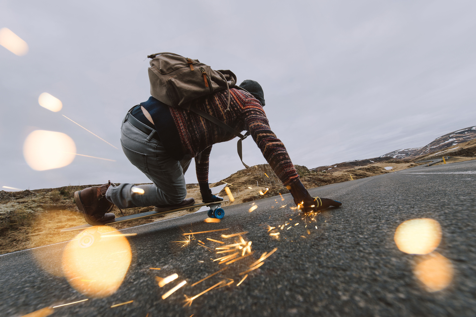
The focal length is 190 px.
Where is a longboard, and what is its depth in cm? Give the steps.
Location: (151, 214)
Opposite edges: (59, 231), (226, 201)
Apparent span = √((226 - 59)² + (231 - 201)²) = 170 px
Physical span ≈ 90.1 cm
Depth = focal length × physical span / apparent span = 190 × 90.1 / 170 = 100.7 cm
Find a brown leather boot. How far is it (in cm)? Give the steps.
Location: (95, 204)
Opposite edges: (86, 188), (105, 223)
Apparent span = √((105 - 86)² + (223 - 188)²) = 40 px
Physical span ≈ 19.0 cm
Depth = focal length × physical span / apparent span = 190 × 19.0 / 40 = 90.2 cm
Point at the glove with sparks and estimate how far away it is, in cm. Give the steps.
Location: (308, 199)
Opposite edges: (286, 187), (338, 206)
Apparent span = √((338 - 286)² + (206 - 187)²) = 55 px
Physical span ≈ 21.4 cm
Depth = focal length × physical span / apparent span = 190 × 21.4 / 55 = 73.9 cm
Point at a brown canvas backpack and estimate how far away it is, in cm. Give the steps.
Location: (190, 85)
Opposite edges: (147, 56), (249, 132)
Apparent span = √((249 - 147)² + (132 - 56)²) = 127 px
Physical span ≈ 51.4 cm
Depth = focal length × physical span / apparent span = 190 × 51.4 / 127 = 76.9 cm
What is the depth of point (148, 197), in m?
0.981
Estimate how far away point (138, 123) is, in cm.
81.1
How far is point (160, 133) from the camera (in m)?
0.770
